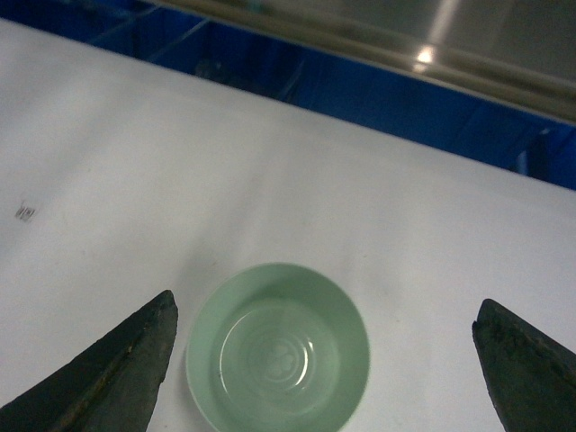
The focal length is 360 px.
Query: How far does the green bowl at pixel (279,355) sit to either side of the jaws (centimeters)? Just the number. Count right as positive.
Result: -2.3
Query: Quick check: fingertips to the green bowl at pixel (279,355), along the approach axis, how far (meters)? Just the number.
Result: 0.113
